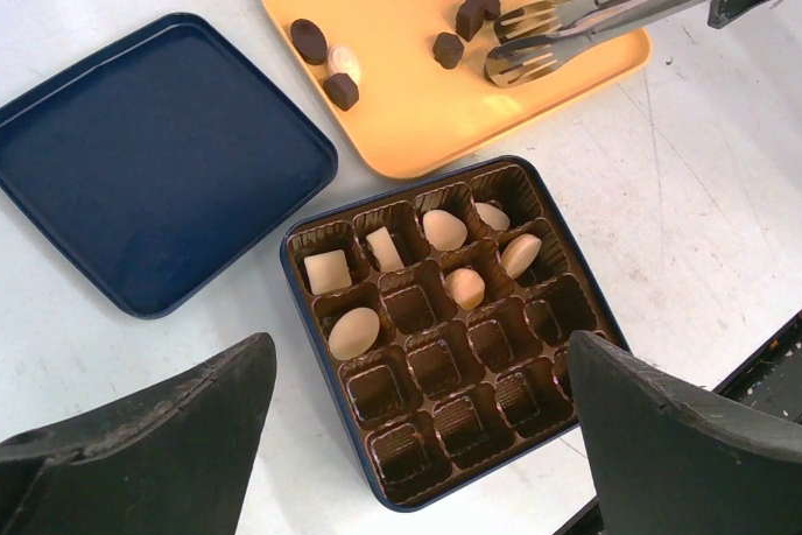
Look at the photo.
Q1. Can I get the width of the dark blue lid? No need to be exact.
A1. ~192 mm.

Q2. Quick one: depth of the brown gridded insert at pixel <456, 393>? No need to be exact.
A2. ~324 mm.

